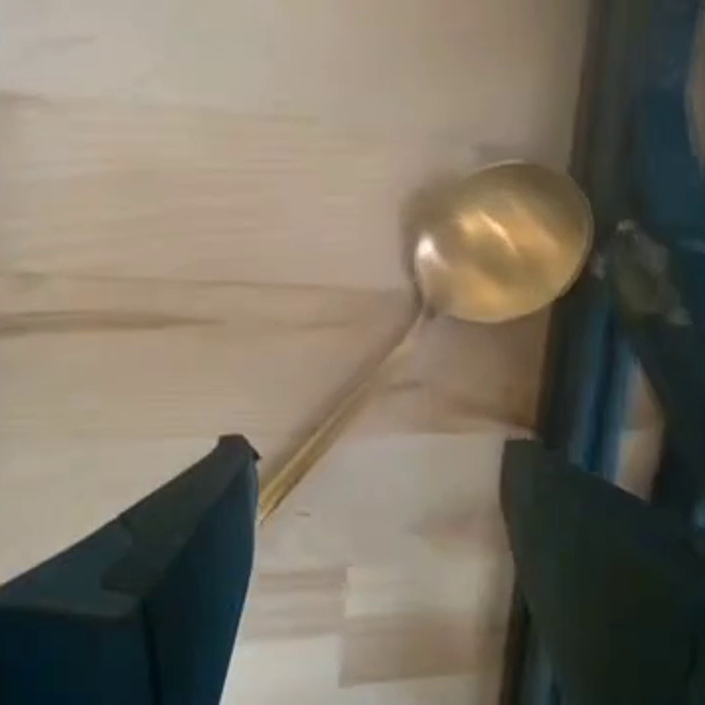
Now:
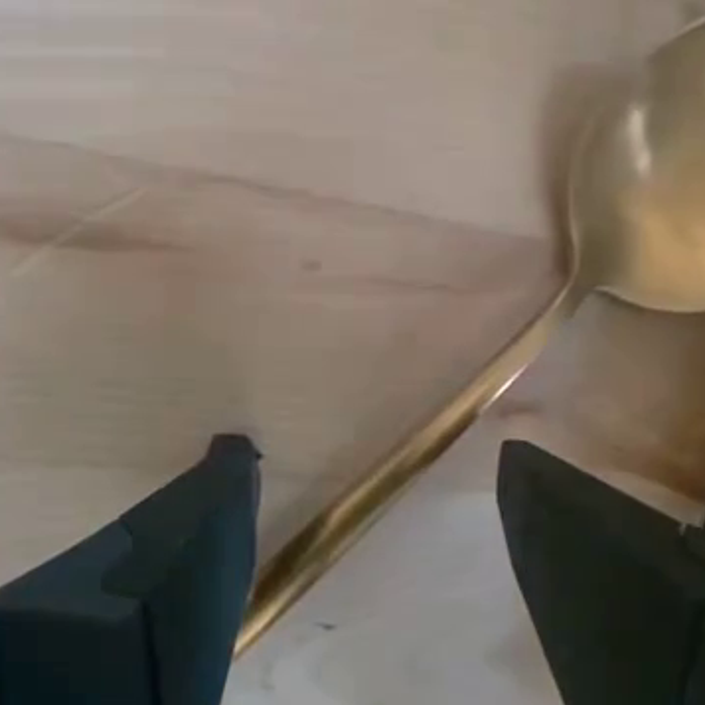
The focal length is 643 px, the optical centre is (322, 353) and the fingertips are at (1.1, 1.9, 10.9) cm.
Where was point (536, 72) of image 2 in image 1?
[394, 194]
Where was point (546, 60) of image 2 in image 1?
[400, 186]
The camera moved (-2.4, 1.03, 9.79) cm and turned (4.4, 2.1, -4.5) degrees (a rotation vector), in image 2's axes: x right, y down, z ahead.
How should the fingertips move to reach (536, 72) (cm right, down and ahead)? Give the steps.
In image 1: (394, 194)
Lens distortion: small
With the camera's turn undone = (394, 194) rotated by (-4.4, -2.1, 4.5) degrees = (379, 251)
Shift in y = 251 - 72 = 179 px
Pixels from centre = 251 - 353 = -102 px
Depth = (focal length * move down - pixels from centre * move ahead) / shift = (643 * 1.03 - (-102) * 9.79) / 179 = (662.29 - (-998.58)) / 179 = 1660.87 / 179 = 9.3 cm
Right of the camera = (x - centre x) * depth / focal length = (536 - 322) * 9.3 / 643 = 3.1 cm
Down from the camera = (y - centre y) * depth / focal length = (72 - 353) * 9.3 / 643 = -4.1 cm
From the fingertips = (right, down, depth) - fingertips = (3.1, -4.1, 9.3) - (1.1, 1.9, 10.9) = (2.0, -6.0, -1.6) cm
Between the fingers? no
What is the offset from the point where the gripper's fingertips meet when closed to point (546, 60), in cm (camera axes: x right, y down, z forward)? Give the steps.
In image 1: (400, 186)
Lens distortion: small
With the camera's turn undone = (400, 186) rotated by (-4.4, -2.1, 4.5) degrees = (386, 244)
Shift in y = 244 - 60 = 184 px
Pixels from centre = 244 - 353 = -109 px
Depth = (focal length * move down - pixels from centre * move ahead) / shift = (643 * 1.03 - (-109) * 9.79) / 184 = (662.29 - (-1067.11)) / 184 = 1729.4 / 184 = 9.4 cm
Right of the camera = (x - centre x) * depth / focal length = (546 - 322) * 9.4 / 643 = 3.3 cm
Down from the camera = (y - centre y) * depth / focal length = (60 - 353) * 9.4 / 643 = -4.3 cm
From the fingertips = (right, down, depth) - fingertips = (3.3, -4.3, 9.4) - (1.1, 1.9, 10.9) = (2.2, -6.2, -1.5) cm
Between the fingers? no
